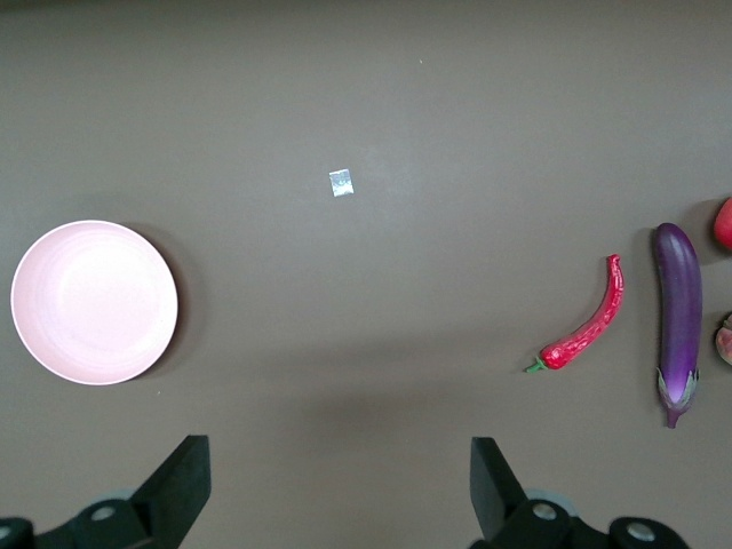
Question: Which direction would be a mistaken instruction for sliding from the curved red chili pepper at (561, 353) over to the purple eggplant in this image, left or right?
Answer: left

Question: In a left-right flipped copy of this picture, which side would the purple eggplant be on relative to the curved red chili pepper at (561, 353), right or left?
Answer: left

